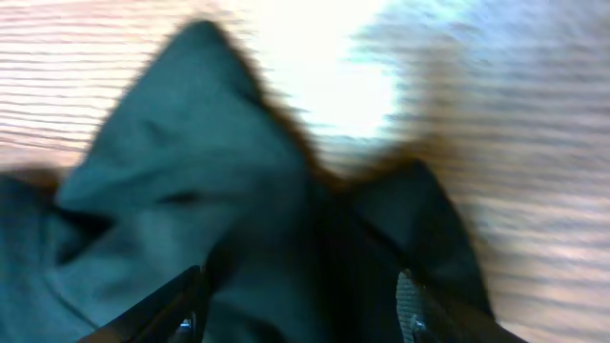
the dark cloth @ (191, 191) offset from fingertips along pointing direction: 4.5 centimetres
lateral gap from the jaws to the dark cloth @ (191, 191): left by 4.8 centimetres
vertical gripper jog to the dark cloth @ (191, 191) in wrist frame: up by 0.8 centimetres
